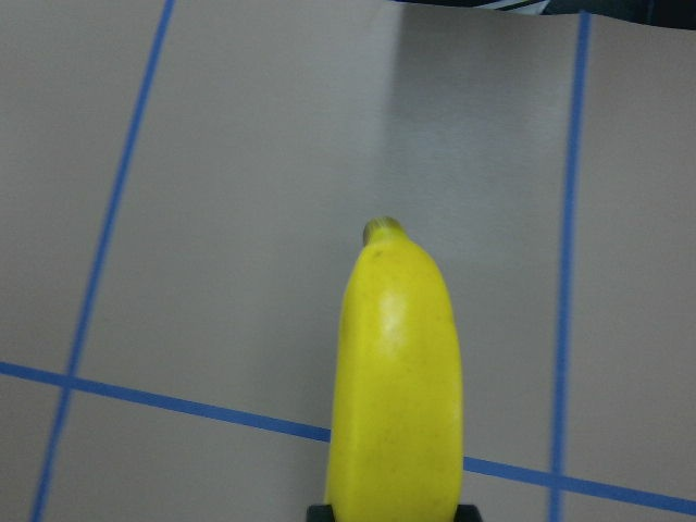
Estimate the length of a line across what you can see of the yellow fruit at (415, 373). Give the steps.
True span ≈ 3.6 cm
Endpoints: (337, 367), (461, 377)
Apparent span = √((461 - 337)² + (377 - 367)²) = 124 px
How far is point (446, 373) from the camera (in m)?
0.138
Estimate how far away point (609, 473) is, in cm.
37.6
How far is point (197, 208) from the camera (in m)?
0.451
